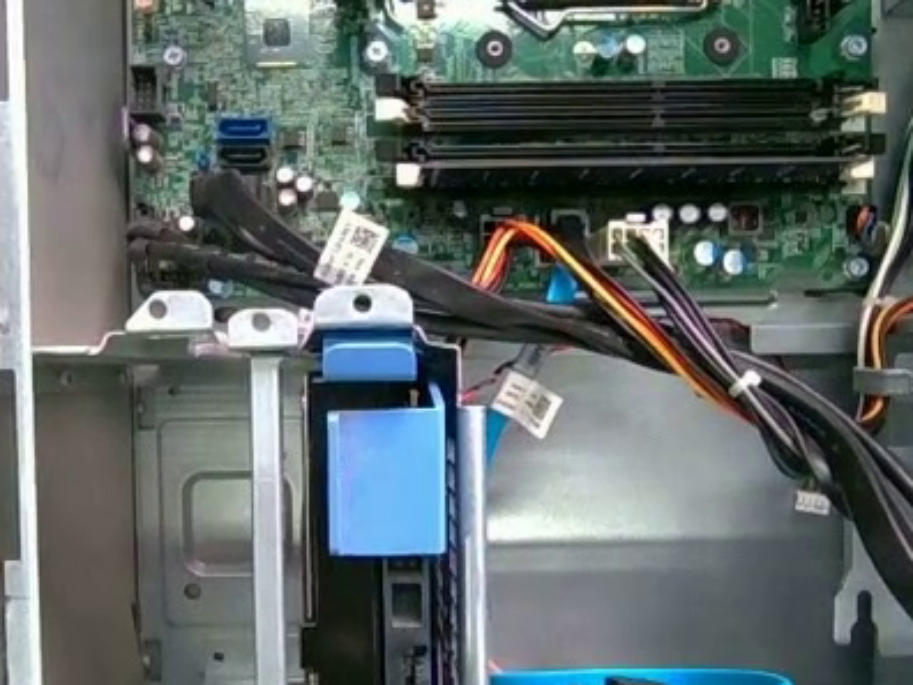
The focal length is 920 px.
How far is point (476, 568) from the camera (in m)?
0.173
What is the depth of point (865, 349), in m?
0.287
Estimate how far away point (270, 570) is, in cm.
16.4
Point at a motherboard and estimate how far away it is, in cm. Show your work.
Pixel: (434, 35)
Opposite edges: (130, 66), (870, 66)
Size in pixels = 870 - 130 = 740 px
Actual size ≈ 24.3 cm
Depth = focal length × actual size / size in pixels = 920 × 24.3 / 740 = 30.2 cm
